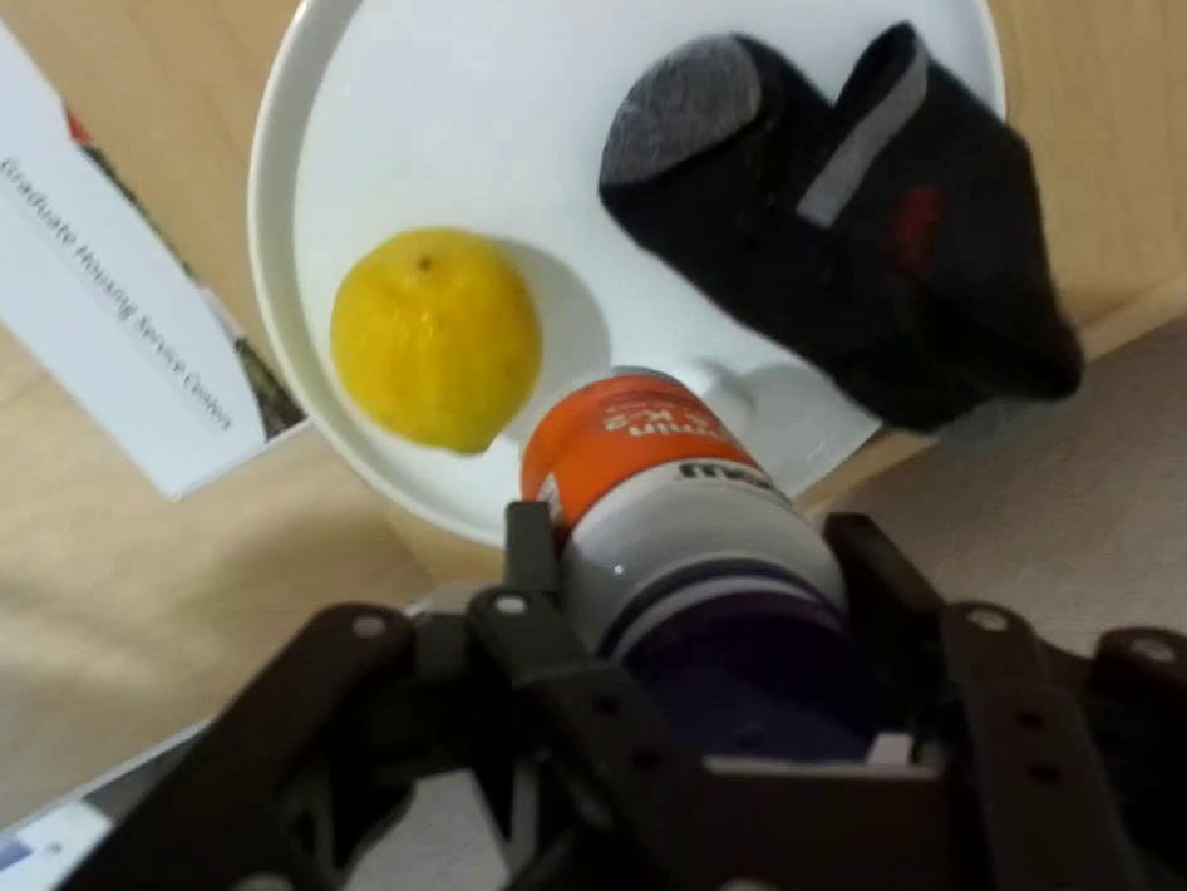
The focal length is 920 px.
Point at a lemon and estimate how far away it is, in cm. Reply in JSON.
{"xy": [434, 318], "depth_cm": 26.8}
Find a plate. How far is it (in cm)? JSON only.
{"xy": [439, 98], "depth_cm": 29.2}
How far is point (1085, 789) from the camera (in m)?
0.086
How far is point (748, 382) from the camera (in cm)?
35.5
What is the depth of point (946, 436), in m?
0.342
